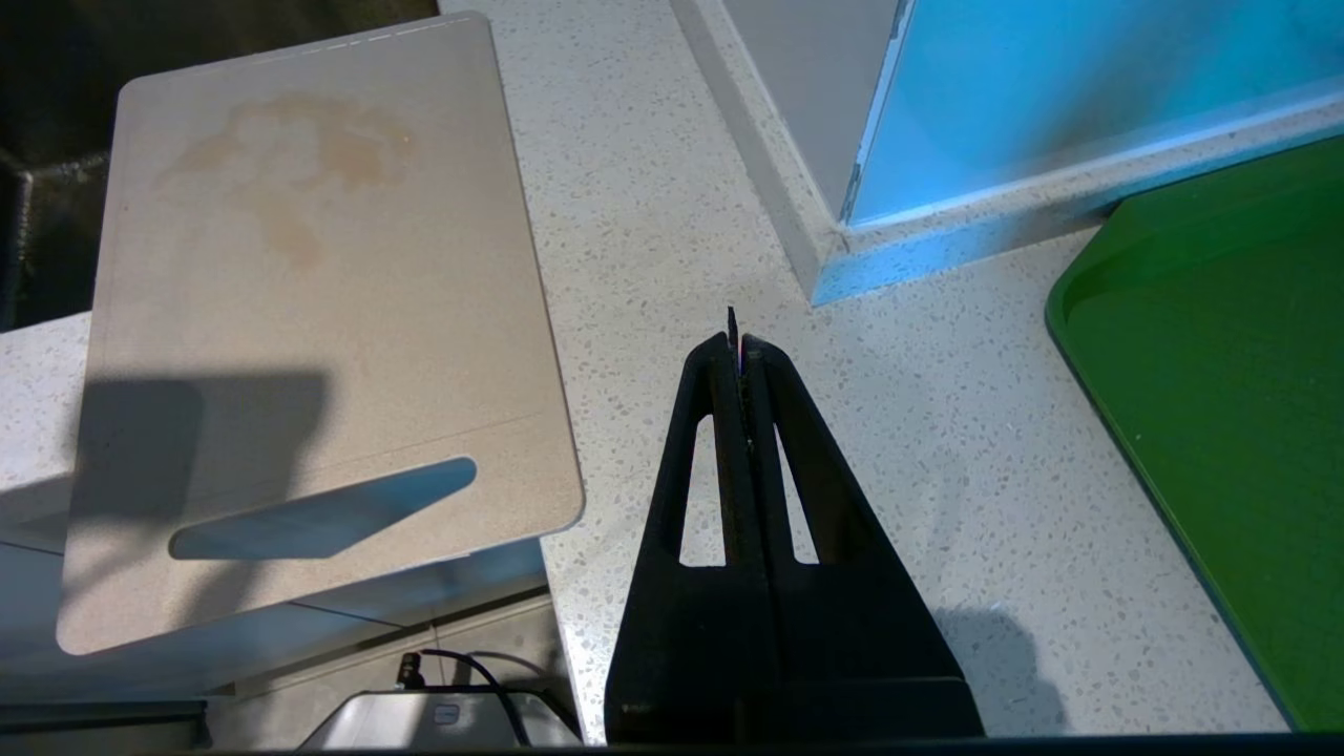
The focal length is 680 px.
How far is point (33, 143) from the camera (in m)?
0.693
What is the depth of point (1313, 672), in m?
0.292
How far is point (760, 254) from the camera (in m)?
0.391
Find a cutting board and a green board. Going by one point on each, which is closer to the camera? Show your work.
Cutting board: pixel (314, 316), depth ≈ 38.2 cm
Green board: pixel (1217, 398), depth ≈ 34.4 cm
Comparison: 34.4 < 38.2
Closer to the camera: green board
